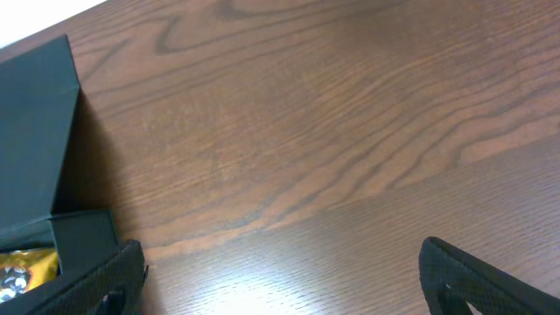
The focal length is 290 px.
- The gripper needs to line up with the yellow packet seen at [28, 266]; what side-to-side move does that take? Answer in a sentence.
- Taken left-right from the claw, the yellow packet seen at [28, 266] is located 11.7 in left.
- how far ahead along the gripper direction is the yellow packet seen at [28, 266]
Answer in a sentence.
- Looking down the gripper's axis, the fingertips are behind the yellow packet seen at [28, 266] by 6.9 in.
